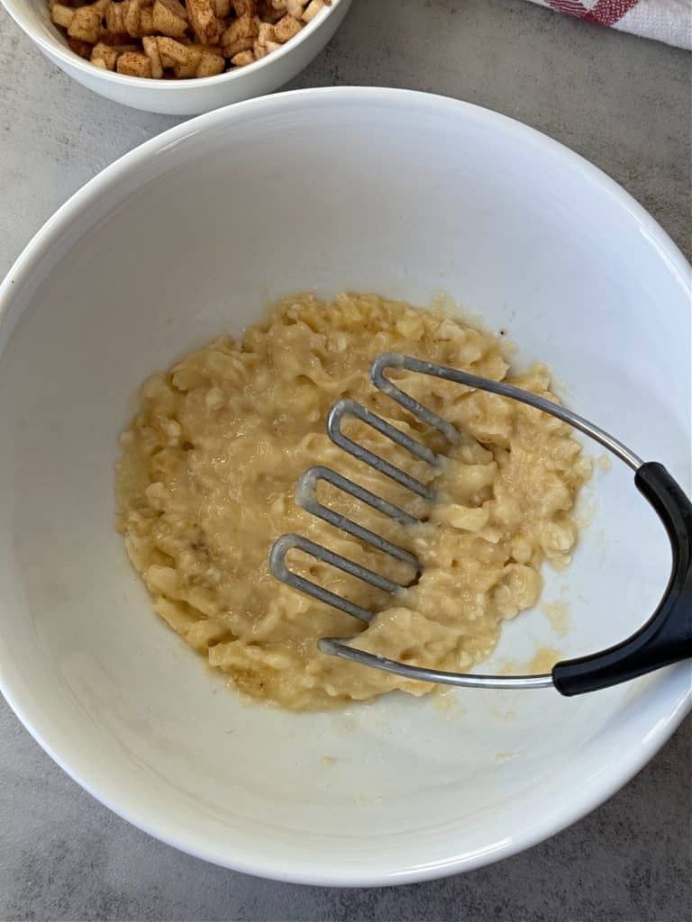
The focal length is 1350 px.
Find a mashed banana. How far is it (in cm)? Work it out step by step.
Pixel: (254, 471)
Opposite edges: (121, 504), (575, 493)
Size in the image = sqrt((575 - 121)**2 + (504 - 493)**2) = 454 px
True size ~ 15.0 cm
Distance = focal length * true size / size in the image = 1350 * 15.0 / 454 = 44.6 cm
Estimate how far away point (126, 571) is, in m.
0.45
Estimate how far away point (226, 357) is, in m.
0.46
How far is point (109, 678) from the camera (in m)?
0.42
